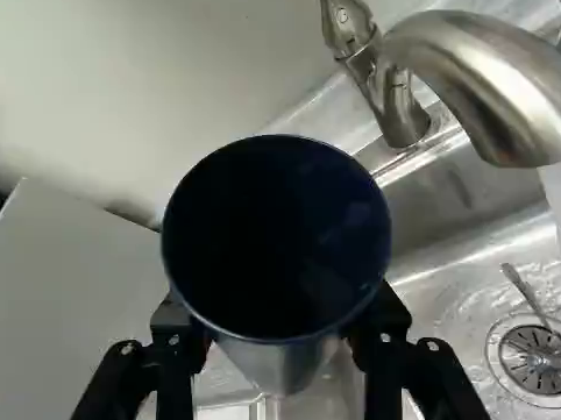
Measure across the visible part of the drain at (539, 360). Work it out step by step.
Physical size ≈ 11.4 cm
Opposite edges: (520, 398), (559, 321)
Apparent size = √((559 − 520)² + (398 − 321)²) = 86 px
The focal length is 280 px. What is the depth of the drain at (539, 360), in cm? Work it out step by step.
Depth = focal length × physical size / apparent size = 280 × 11.4 / 86 = 37.1 cm
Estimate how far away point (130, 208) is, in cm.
60.8
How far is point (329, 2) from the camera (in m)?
0.248
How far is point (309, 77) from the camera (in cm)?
41.1
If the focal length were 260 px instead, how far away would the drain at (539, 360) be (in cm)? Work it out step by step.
Depth = focal length × physical size / apparent size = 260 × 11.4 / 86 = 34.5 cm
